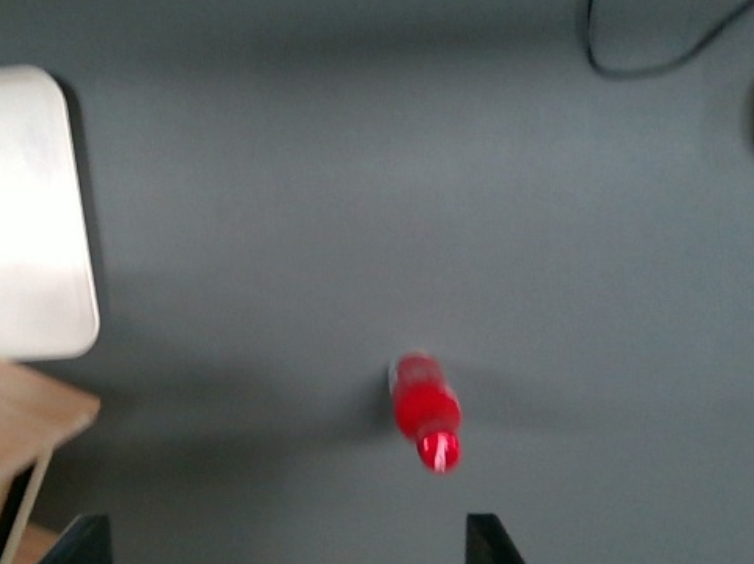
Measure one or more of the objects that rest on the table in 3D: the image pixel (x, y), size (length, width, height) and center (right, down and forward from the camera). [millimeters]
1. red bottle: [427, 411]; [46, 43, 194]; [35, 95, 503] mm

